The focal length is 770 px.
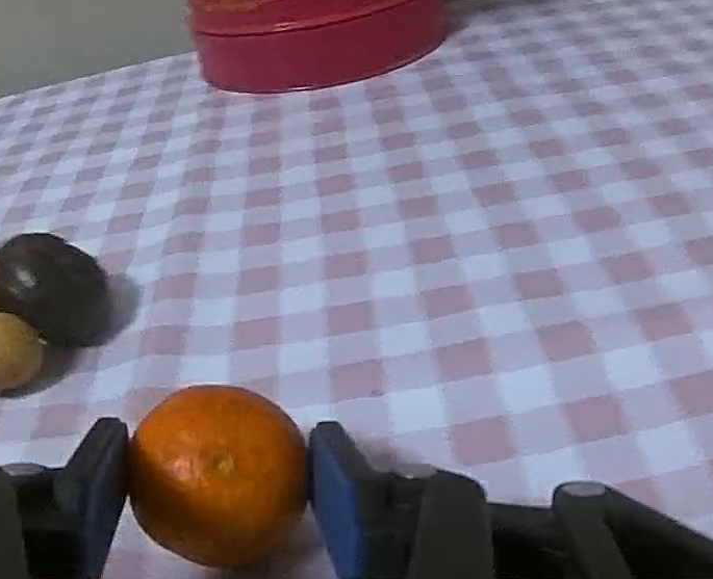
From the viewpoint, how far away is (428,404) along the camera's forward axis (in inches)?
7.82

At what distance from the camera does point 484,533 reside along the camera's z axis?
8.5 centimetres

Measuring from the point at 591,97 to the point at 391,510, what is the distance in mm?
282

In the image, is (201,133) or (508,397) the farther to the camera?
(201,133)

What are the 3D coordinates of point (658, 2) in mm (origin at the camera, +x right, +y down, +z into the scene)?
(196, -175, 440)

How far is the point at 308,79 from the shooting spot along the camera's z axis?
395 mm

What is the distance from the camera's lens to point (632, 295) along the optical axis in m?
0.22

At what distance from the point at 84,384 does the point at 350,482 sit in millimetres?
143

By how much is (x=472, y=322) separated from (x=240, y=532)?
11.6 cm

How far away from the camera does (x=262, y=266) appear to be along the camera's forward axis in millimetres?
265

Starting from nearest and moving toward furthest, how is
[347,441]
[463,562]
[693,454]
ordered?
[463,562] → [347,441] → [693,454]

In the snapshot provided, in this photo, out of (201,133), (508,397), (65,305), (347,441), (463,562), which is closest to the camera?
(463,562)

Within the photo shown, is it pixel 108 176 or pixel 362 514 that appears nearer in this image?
pixel 362 514

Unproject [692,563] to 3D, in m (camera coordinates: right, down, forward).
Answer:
(0.039, 0.031, 0.079)

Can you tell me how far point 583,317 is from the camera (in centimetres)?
21.7

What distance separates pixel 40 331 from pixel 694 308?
19.8 centimetres

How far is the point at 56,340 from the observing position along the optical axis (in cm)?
23.1

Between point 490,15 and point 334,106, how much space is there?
5.94 inches

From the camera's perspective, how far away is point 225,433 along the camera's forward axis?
12.6 cm

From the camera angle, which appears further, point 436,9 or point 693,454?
point 436,9

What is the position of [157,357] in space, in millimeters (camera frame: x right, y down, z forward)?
(-60, 21, 231)

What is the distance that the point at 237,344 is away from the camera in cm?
23.1

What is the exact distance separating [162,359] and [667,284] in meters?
0.15
